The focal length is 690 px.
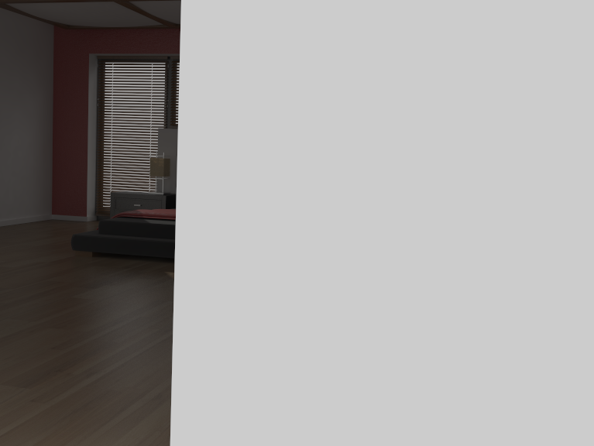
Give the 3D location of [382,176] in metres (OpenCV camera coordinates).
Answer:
(0.17, -0.09, 1.38)

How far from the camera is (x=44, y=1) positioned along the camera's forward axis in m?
6.76

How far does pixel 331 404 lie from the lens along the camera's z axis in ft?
4.74

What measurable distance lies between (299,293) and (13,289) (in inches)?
140

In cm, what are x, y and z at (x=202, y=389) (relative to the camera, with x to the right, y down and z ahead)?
(-21, 37, 151)

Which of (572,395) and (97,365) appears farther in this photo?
(97,365)

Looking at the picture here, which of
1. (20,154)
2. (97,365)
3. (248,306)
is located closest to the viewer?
(248,306)

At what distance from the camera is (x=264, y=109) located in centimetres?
142

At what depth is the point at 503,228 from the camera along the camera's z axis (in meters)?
1.33

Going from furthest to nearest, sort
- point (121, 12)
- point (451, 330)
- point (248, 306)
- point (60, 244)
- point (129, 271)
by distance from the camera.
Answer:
point (121, 12) → point (60, 244) → point (129, 271) → point (248, 306) → point (451, 330)

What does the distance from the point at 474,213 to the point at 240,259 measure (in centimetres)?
49

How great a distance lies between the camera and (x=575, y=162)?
1.29 meters

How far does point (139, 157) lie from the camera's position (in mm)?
8628

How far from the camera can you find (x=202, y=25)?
1.44m

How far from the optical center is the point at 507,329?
1348mm

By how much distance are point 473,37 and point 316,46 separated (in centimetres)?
31

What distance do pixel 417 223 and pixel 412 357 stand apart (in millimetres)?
272

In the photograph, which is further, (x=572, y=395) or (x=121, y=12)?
(x=121, y=12)

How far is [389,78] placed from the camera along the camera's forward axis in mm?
1359

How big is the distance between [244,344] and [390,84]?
62 cm

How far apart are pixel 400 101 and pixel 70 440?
5.13ft

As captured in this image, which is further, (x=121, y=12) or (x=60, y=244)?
(x=121, y=12)

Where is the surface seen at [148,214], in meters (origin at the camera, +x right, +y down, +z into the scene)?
(-1.36, -0.07, 6.25)
